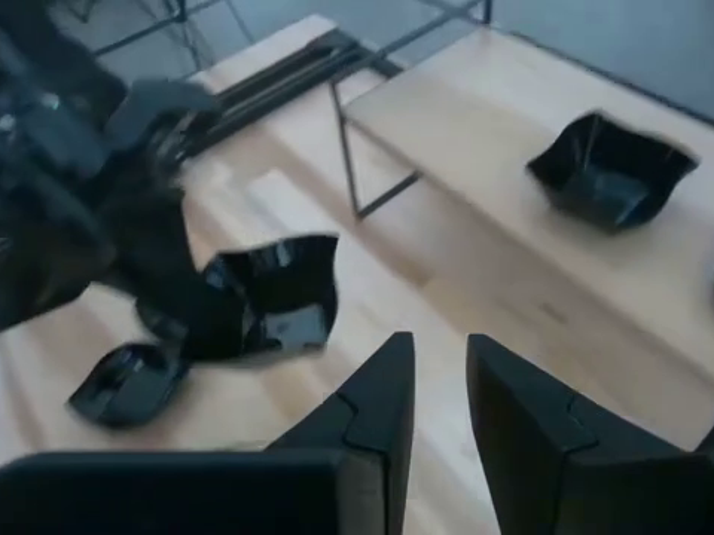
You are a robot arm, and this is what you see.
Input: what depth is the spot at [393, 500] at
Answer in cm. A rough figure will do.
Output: 7 centimetres
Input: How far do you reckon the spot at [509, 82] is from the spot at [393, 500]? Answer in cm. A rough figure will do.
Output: 44 centimetres
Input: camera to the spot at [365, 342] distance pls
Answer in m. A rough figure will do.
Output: 0.47 metres
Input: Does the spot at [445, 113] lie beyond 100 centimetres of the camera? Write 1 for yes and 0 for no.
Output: 0
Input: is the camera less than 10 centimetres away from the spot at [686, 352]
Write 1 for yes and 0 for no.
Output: 0
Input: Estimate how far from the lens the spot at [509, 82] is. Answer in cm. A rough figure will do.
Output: 43 centimetres
